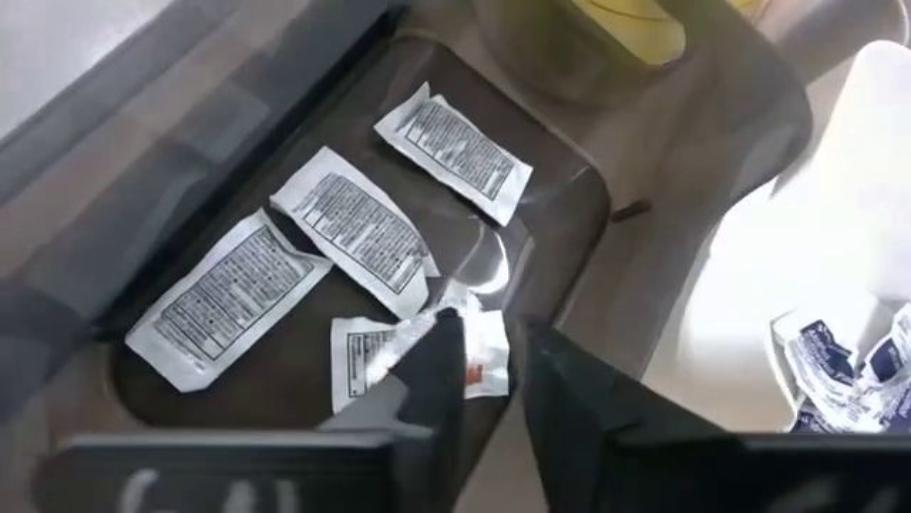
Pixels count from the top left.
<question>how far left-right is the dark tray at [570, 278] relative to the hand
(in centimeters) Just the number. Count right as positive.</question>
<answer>+3.6</answer>
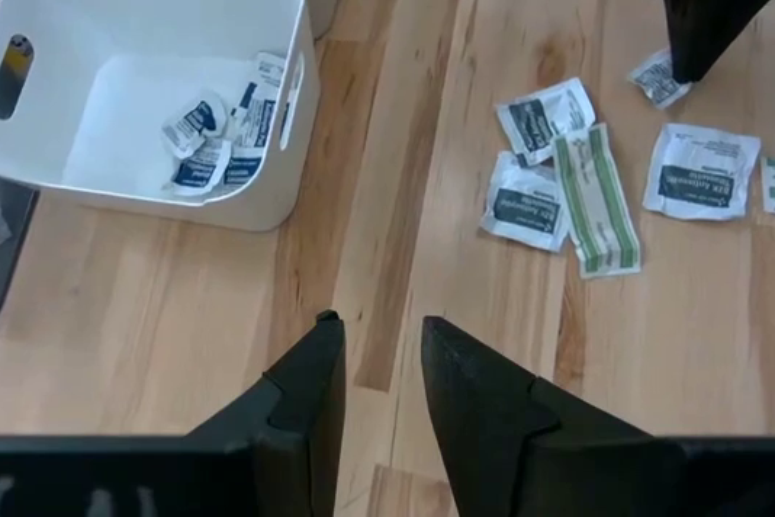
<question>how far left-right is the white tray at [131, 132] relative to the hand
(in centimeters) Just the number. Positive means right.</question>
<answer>-16.4</answer>
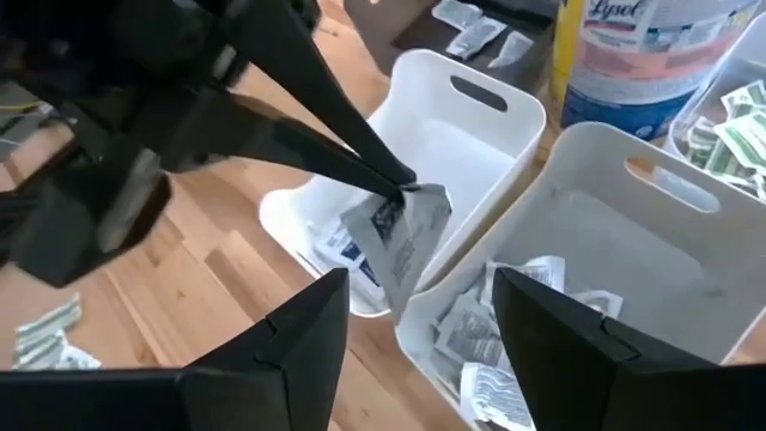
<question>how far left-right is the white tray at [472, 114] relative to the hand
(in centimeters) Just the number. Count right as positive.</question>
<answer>+6.0</answer>
